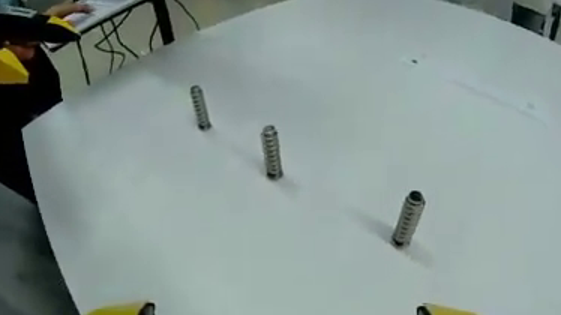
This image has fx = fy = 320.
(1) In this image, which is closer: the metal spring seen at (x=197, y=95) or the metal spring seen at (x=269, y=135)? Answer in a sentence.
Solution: The metal spring seen at (x=197, y=95) and the metal spring seen at (x=269, y=135) differ in depth, and the closer of them is the metal spring seen at (x=269, y=135).
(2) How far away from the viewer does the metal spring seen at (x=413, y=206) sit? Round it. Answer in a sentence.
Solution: In this image, the depth of the metal spring seen at (x=413, y=206) is roughly 21 centimeters.
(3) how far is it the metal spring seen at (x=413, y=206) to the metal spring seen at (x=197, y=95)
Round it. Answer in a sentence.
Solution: The estimated distance from the metal spring seen at (x=197, y=95) to the metal spring seen at (x=413, y=206) is 26 centimeters.
